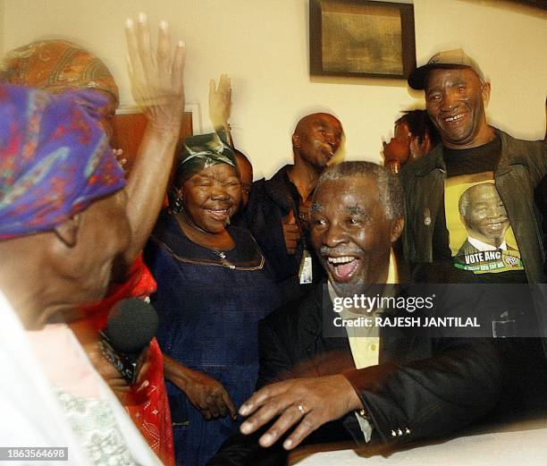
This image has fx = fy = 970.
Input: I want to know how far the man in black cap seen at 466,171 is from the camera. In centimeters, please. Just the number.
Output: 242.3
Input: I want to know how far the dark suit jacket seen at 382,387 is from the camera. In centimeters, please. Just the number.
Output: 219.8
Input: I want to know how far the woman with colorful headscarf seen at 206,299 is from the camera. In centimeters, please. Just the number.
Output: 221.1
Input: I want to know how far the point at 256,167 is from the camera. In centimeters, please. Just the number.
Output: 229.6
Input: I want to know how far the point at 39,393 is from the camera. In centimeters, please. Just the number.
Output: 156.0
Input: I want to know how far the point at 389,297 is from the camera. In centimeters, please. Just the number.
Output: 233.3
